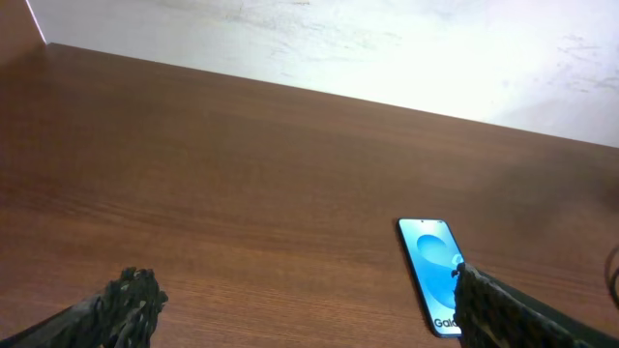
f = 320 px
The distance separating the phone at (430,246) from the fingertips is 36.1 cm.
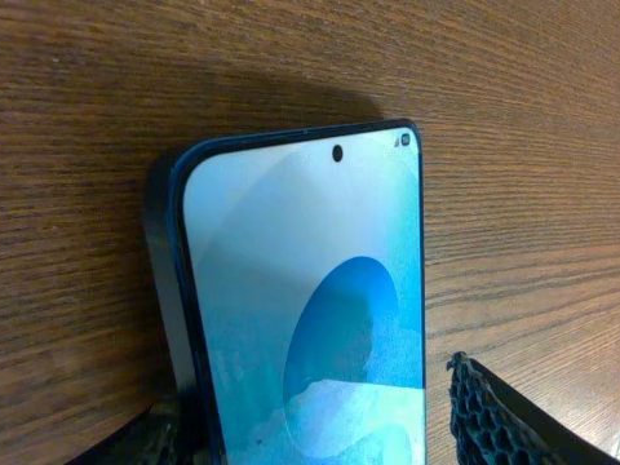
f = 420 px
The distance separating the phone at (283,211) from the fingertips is 4.3 cm.
